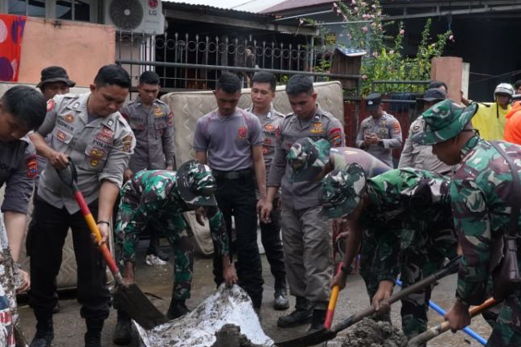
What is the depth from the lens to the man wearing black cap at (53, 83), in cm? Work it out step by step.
Edges: (44, 67), (62, 94)
Physical span parallel to the image plane ≈ 27.1 cm
Apparent span = √((62 - 44)² + (94 - 67)²) = 32 px
Focal length ≈ 630 px
Distance from the camera = focal length · physical span / apparent span = 630 · 27.1 / 32 = 533.5 cm
